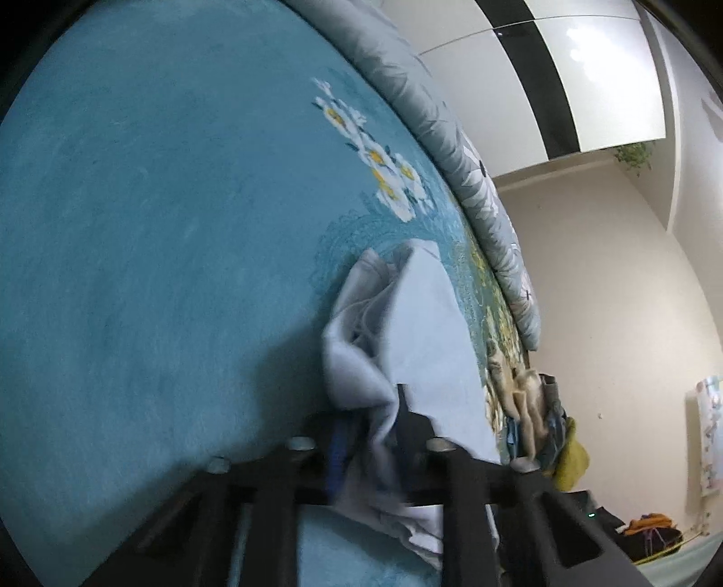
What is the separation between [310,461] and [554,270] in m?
2.85

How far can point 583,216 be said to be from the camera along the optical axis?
7.074 feet

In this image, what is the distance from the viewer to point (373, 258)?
175 mm

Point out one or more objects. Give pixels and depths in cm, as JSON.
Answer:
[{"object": "teal flowered blanket", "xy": [158, 225], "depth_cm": 8.0}, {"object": "folded pale blue garment", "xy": [420, 334], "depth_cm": 14.8}, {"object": "grey-blue quilt", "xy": [457, 149], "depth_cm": 43.7}]

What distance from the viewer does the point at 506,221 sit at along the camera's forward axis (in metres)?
0.70

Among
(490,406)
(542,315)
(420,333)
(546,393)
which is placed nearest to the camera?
(420,333)

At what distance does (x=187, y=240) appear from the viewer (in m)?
0.09

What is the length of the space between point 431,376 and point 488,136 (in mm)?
1880

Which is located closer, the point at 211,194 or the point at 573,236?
the point at 211,194

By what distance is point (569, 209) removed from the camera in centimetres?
230.0

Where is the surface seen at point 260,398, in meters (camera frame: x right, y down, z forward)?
(-0.043, 0.033, 0.104)

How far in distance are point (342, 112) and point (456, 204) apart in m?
0.36

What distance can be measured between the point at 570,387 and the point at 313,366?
2323mm

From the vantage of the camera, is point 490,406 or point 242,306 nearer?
point 242,306

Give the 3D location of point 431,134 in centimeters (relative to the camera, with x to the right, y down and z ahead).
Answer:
(11.7, -32.7, 41.0)

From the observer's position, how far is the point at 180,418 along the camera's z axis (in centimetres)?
7.4

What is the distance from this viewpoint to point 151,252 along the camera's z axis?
0.251 feet

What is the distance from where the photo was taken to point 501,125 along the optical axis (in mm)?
1293
